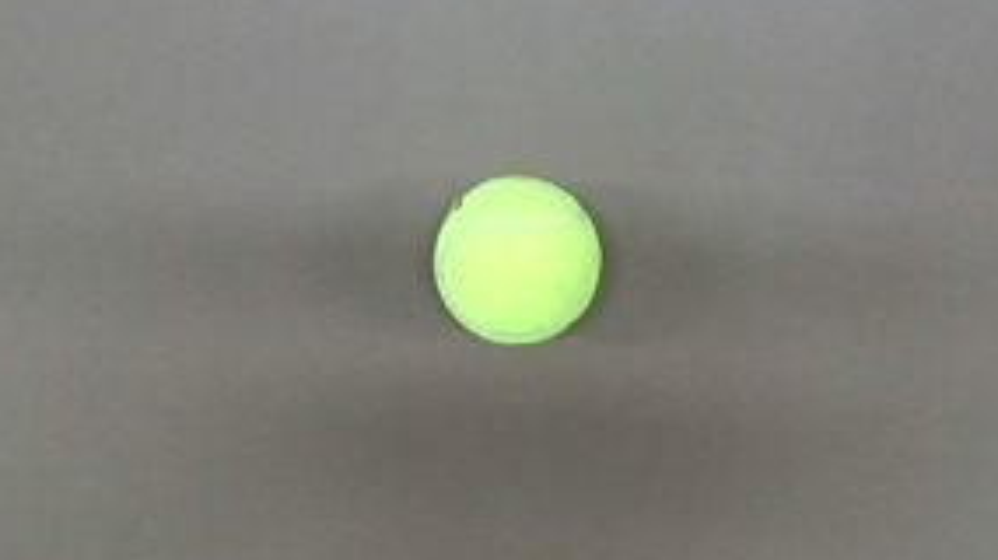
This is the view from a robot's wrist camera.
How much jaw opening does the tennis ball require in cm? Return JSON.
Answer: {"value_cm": 5.7}
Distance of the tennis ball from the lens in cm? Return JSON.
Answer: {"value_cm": 45.5}
